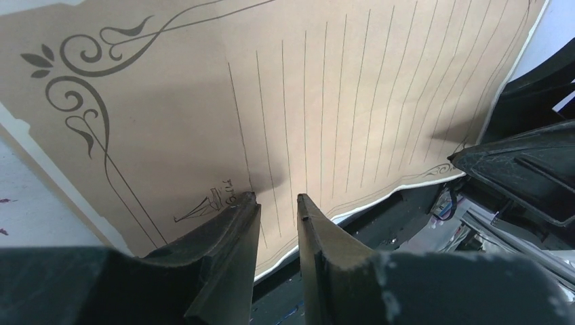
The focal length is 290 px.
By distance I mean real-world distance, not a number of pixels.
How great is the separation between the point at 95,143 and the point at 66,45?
2.9 cm

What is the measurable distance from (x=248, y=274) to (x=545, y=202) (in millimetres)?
206

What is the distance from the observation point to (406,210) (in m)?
0.358

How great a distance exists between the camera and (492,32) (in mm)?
180

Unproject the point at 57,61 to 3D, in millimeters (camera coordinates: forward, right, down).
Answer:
(73, -57, -26)

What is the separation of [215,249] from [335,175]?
0.132 m

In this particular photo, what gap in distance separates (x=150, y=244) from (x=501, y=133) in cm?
27.4

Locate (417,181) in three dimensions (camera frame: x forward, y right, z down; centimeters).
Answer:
(26.3, 11.8, 1.4)

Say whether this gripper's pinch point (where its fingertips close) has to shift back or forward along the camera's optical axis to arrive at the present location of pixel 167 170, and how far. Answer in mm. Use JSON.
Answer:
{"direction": "back", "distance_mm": 38}

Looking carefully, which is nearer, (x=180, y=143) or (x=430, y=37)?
(x=180, y=143)

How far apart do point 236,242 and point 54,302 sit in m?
0.064

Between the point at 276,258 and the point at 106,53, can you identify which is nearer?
the point at 106,53

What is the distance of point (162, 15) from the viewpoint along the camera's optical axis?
0.082 metres

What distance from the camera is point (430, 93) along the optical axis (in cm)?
19.5

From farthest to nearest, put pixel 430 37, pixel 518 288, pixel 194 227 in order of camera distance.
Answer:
pixel 430 37 → pixel 194 227 → pixel 518 288

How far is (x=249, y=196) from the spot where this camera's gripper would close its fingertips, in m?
0.019

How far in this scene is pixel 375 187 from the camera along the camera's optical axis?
9.58 inches

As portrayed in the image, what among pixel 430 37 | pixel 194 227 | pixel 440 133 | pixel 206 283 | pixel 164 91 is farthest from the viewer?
pixel 440 133

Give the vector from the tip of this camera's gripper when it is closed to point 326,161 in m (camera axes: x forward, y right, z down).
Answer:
(0.029, 0.030, -0.020)

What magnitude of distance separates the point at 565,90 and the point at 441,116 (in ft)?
0.314

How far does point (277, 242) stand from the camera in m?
0.197

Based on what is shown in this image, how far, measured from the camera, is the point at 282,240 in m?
0.200

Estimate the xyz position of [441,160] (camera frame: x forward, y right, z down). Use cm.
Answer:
(25.2, 13.4, -0.5)

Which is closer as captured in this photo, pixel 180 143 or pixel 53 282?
pixel 53 282

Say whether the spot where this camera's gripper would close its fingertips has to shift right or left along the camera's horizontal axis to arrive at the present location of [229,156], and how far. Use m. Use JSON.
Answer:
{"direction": "left", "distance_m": 0.019}

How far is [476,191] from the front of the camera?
43.1cm

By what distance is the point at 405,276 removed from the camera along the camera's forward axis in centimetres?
3.2
